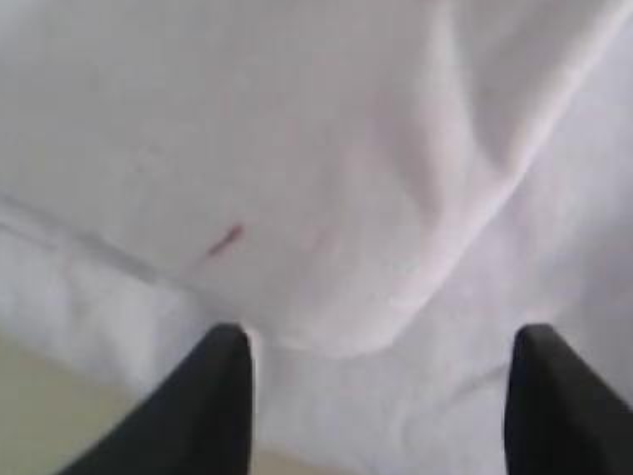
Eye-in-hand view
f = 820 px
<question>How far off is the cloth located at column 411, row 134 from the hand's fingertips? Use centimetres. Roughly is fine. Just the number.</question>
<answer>7</answer>
